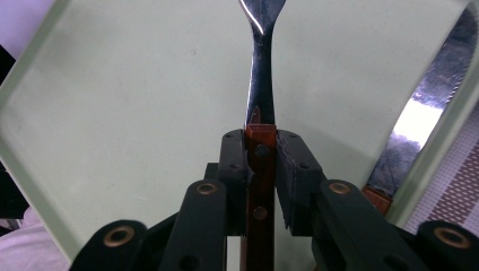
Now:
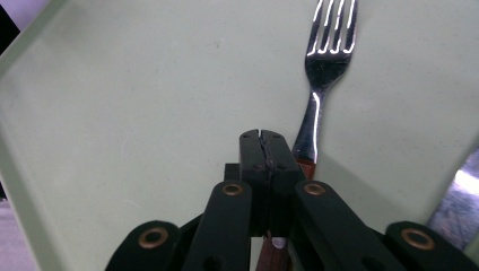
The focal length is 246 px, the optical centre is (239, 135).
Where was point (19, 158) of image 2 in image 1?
[34, 175]
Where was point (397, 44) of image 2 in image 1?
[340, 35]
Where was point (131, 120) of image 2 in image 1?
[128, 128]
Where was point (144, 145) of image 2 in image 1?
[142, 148]
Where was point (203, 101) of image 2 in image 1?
[188, 103]
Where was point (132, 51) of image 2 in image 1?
[120, 66]
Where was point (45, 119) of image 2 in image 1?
[51, 137]
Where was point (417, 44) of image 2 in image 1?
[355, 33]
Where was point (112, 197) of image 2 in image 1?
[121, 195]
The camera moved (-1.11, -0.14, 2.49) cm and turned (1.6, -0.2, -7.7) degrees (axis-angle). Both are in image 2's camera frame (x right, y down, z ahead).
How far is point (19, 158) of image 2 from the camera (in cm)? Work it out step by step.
In image 1: (34, 175)
Lens distortion: small
With the camera's turn undone = (34, 175) rotated by (-1.6, 0.2, 7.7) degrees = (31, 154)
Shift in x = 31 - 19 = 12 px
Pixels from centre = 31 - 239 = -208 px
Depth = (focal length * move right - pixels from centre * move ahead) / shift = (246 * (-1.11) - (-208) * 2.49) / 12 = (-273.06 - (-517.92)) / 12 = 244.86 / 12 = 20.4 cm
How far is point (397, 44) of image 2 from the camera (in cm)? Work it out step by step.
In image 1: (340, 35)
Lens distortion: small
With the camera's turn undone = (340, 35) rotated by (-1.6, 0.2, 7.7) degrees = (352, 57)
Shift in x = 352 - 397 = -45 px
Pixels from centre = 352 - 239 = 113 px
Depth = (focal length * move right - pixels from centre * move ahead) / shift = (246 * (-1.11) - 113 * 2.49) / (-45) = (-273.06 - 281.37) / (-45) = -554.43 / (-45) = 12.3 cm
